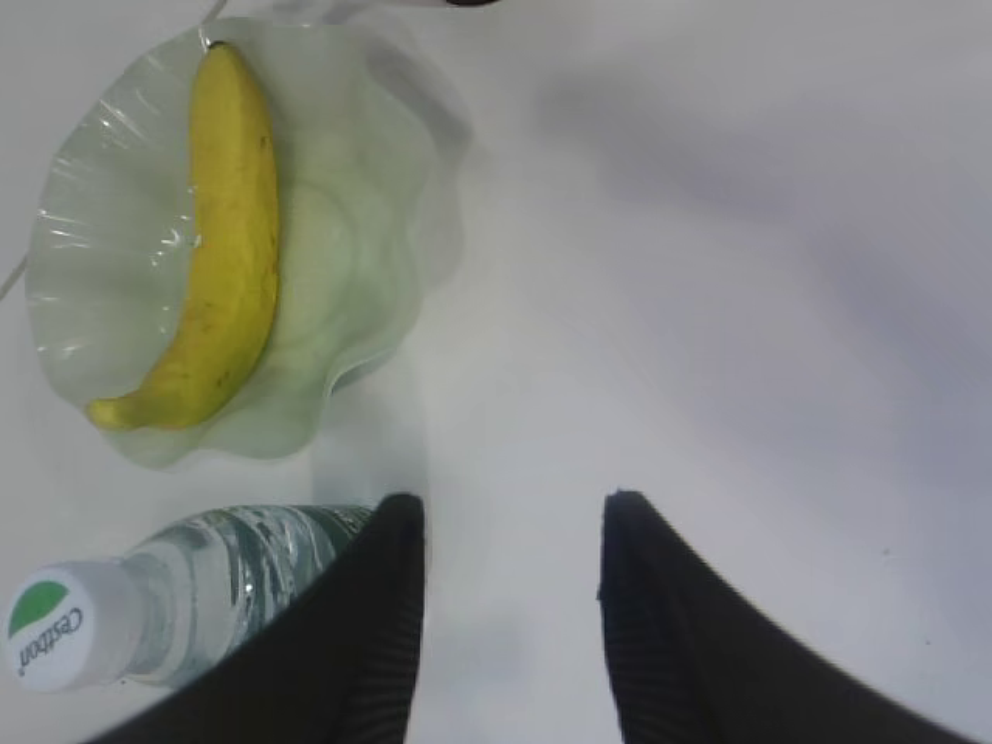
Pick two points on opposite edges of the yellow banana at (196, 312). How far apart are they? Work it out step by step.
Real size ≈ 16.5 cm
Endpoints: (159, 426), (265, 105)
Apparent size = √((265 − 159)² + (426 − 105)²) = 338 px
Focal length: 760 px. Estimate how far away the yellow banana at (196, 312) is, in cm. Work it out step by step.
Distance = focal length × real size ÷ apparent size = 760 × 16.5 ÷ 338 = 37.1 cm
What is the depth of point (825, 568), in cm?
29.8
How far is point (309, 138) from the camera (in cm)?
39.7
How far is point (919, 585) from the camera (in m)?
0.287
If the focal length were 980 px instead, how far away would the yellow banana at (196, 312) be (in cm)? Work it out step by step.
Distance = focal length × real size ÷ apparent size = 980 × 16.5 ÷ 338 = 47.8 cm
